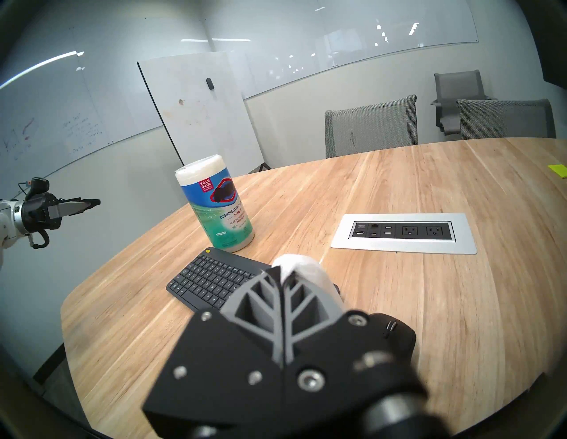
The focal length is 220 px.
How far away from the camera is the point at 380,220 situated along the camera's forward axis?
442 mm

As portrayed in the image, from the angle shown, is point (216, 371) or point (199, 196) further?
point (199, 196)

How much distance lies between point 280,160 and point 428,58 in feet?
6.921

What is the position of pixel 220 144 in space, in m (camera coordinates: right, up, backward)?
(-0.679, 0.793, -2.408)

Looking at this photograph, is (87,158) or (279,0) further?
(279,0)

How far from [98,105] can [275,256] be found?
2.176 m

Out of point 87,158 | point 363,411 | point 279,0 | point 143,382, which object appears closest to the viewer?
point 363,411

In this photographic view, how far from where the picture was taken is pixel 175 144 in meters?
1.971

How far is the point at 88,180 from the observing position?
1540 mm

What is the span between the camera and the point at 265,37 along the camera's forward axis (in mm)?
2305

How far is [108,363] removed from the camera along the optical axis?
305mm

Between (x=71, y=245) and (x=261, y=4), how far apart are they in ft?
10.186

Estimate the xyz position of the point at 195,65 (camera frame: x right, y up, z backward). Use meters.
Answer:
(-0.897, 1.559, -2.065)

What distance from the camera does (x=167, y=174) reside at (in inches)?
85.03

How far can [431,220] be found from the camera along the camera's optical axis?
389 millimetres

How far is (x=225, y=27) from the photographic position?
2.420 metres

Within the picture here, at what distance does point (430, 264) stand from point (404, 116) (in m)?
0.790

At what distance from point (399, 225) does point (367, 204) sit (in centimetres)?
11.6

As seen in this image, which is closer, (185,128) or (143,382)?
(143,382)

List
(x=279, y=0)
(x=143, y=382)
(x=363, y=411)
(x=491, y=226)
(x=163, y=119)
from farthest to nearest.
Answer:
(x=279, y=0)
(x=163, y=119)
(x=491, y=226)
(x=143, y=382)
(x=363, y=411)

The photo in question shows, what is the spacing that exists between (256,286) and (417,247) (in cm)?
34.8

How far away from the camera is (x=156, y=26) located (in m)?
1.929

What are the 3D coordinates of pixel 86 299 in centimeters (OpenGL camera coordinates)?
(-55.9, -24.7, -51.7)
